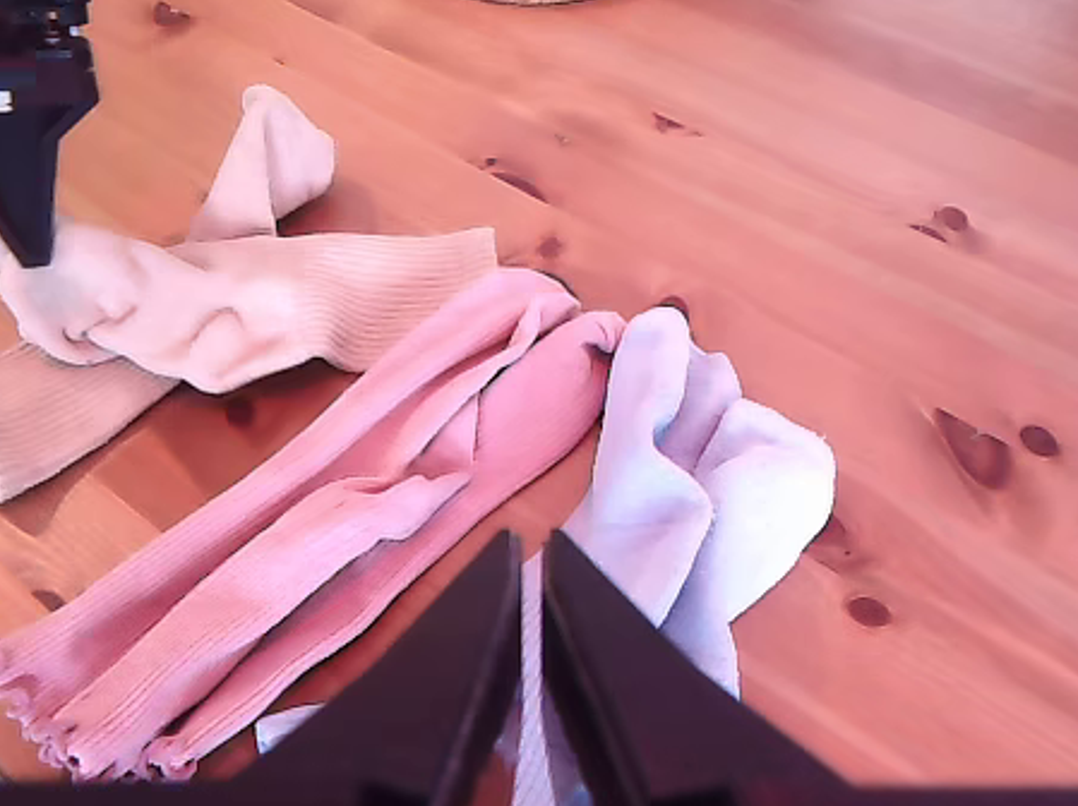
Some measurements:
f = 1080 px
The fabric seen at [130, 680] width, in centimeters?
6.6 centimeters wide.
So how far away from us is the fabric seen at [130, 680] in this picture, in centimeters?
Close to 33.2 centimeters.
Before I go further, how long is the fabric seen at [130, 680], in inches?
Roughly 9.5 inches at its longest.
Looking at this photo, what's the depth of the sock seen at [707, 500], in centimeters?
It's 34.2 centimeters away.
